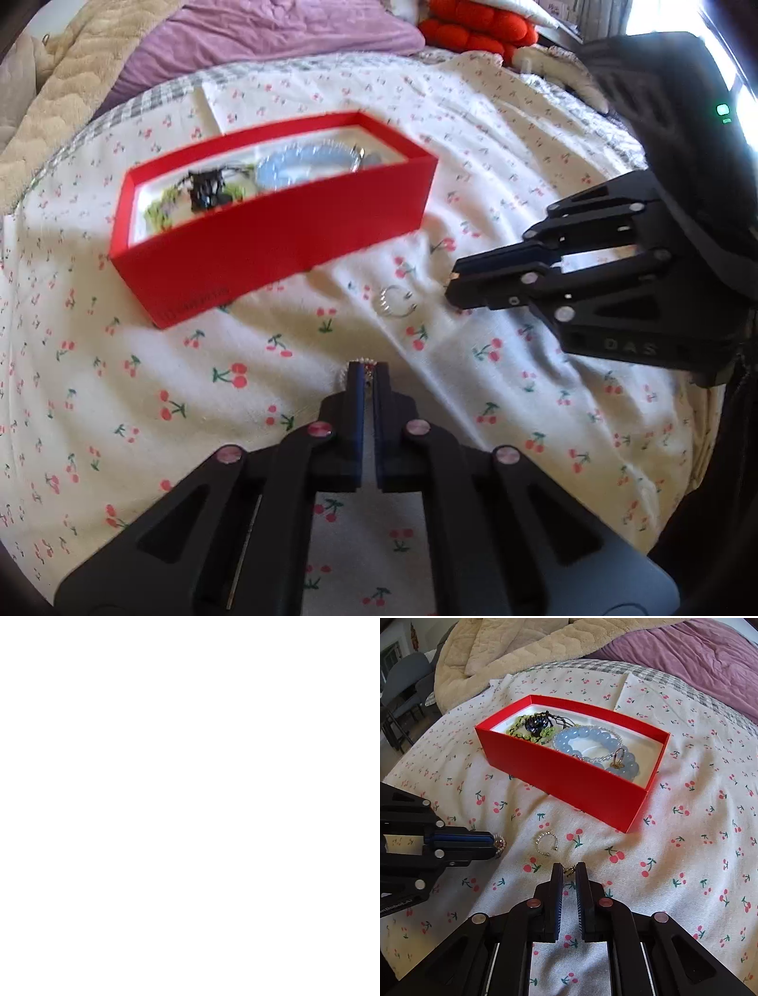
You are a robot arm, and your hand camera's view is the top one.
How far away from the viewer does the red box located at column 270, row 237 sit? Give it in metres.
0.131
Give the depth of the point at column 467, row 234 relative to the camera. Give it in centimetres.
18.8
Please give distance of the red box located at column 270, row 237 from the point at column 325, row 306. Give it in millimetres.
44
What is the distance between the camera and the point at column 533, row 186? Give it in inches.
9.8
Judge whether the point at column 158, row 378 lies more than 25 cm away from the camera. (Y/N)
N.
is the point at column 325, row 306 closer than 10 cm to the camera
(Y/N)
N.
